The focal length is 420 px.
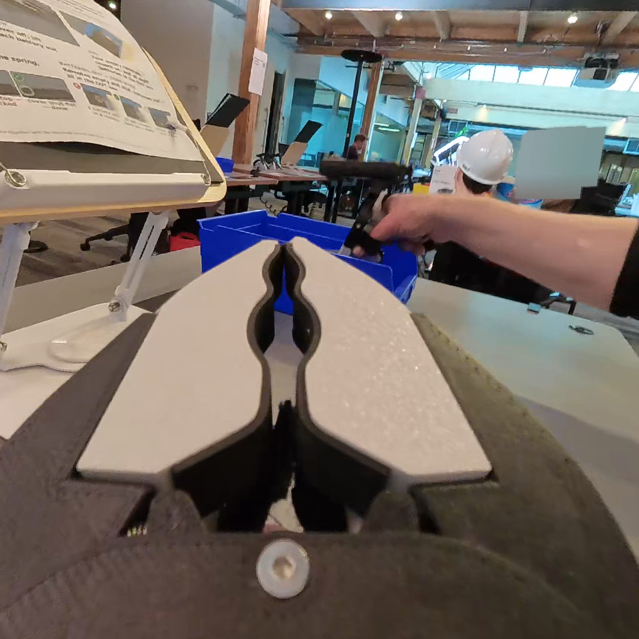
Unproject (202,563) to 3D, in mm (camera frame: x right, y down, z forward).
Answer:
(-14, 28, 52)

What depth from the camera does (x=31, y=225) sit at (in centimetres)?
27.6

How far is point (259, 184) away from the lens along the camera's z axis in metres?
3.159

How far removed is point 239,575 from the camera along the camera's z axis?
5.1 centimetres

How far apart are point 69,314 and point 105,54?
0.915 feet

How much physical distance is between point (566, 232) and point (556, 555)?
52.6 cm

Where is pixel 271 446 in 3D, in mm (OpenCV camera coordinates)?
(-39, 91, 325)

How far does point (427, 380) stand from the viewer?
81 mm

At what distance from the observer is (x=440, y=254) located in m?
1.925

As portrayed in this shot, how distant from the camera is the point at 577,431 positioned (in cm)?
44.4

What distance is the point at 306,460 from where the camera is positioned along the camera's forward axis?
7.7cm

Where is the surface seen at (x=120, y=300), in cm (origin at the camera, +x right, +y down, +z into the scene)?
(-22.4, -2.5, 45.2)

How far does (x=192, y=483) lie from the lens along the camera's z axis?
6.6 cm

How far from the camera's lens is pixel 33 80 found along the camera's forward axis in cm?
29.3
